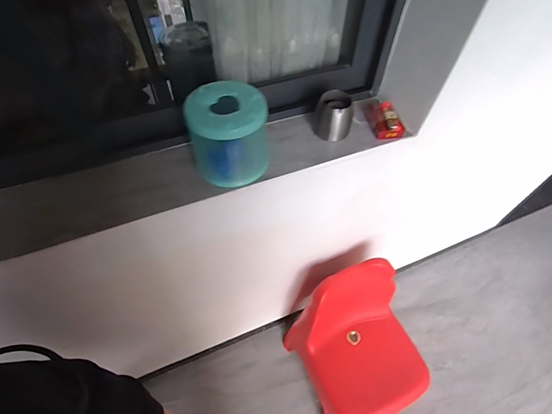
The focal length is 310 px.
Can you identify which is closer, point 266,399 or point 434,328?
point 266,399

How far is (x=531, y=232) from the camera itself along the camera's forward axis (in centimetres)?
173.7

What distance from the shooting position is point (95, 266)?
1.894ft

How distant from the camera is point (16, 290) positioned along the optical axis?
0.523m

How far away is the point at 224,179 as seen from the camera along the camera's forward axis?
1.819ft

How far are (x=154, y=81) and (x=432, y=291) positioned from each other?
1.513 m

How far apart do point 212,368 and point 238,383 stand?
123mm

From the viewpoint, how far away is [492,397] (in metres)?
1.188

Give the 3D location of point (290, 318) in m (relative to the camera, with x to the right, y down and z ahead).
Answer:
(0.061, 0.468, 1.305)

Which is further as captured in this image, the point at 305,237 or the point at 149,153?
the point at 305,237

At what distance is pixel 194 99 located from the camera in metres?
0.496

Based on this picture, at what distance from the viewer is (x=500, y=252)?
1.596 m

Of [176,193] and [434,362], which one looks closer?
[176,193]

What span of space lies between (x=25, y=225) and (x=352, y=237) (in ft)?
2.672

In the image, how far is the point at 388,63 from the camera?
2.151 ft

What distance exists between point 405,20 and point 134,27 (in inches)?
76.71

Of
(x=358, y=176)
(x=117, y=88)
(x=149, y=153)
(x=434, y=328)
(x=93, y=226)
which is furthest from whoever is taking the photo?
(x=434, y=328)

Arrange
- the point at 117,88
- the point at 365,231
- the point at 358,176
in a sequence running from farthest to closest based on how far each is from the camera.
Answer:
the point at 117,88, the point at 365,231, the point at 358,176

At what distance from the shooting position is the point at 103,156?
0.590 metres

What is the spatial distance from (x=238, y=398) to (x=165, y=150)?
1050 millimetres

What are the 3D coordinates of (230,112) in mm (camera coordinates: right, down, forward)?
(-73, -149, 490)

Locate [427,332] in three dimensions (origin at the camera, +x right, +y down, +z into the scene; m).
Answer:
(0.648, 0.535, 1.326)

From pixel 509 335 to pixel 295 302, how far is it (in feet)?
3.122
